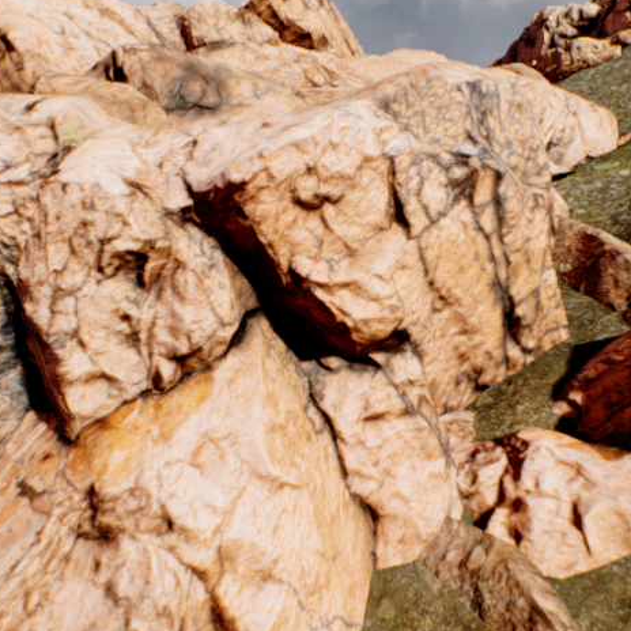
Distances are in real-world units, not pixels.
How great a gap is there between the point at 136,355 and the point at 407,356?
10.5 metres

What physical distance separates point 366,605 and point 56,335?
14.3 metres

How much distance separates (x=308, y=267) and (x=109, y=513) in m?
10.0

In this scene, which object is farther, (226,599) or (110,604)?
(226,599)

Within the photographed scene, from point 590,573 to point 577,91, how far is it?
66.4 m

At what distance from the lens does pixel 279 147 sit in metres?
15.0

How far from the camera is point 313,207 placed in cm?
1600

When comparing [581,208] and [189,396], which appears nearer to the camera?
[189,396]

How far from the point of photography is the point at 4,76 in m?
24.7

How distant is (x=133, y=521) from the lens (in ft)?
44.5

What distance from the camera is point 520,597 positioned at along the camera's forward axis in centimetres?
1398

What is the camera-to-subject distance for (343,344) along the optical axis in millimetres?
17341

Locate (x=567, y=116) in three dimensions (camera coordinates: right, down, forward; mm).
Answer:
(22548, -17842, 37057)

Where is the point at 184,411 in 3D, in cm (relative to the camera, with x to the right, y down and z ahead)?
(-455, 329, 1560)

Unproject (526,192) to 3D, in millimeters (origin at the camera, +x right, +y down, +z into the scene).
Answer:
(9845, -5759, 19587)

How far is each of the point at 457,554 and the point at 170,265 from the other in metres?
14.5

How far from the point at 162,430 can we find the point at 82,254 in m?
7.00

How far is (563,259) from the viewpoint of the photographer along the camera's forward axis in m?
28.8

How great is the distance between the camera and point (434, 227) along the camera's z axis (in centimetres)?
1725

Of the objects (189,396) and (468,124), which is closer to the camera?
(189,396)

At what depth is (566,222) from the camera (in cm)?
3031

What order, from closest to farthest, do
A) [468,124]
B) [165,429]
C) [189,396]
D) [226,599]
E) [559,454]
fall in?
1. [226,599]
2. [165,429]
3. [189,396]
4. [559,454]
5. [468,124]

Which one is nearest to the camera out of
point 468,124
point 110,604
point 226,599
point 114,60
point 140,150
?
point 110,604
